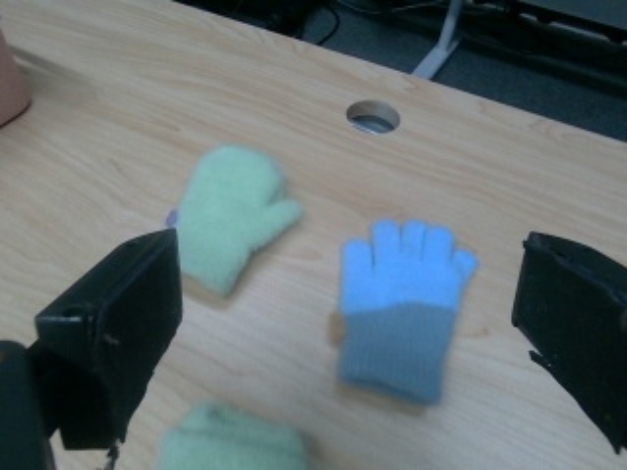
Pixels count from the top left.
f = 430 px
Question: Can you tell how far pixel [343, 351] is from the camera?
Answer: I'd say 9.4 inches.

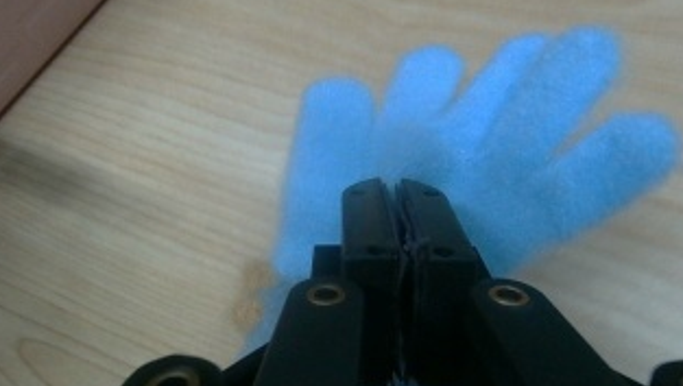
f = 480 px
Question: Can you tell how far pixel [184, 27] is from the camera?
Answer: I'd say 9.0 inches.

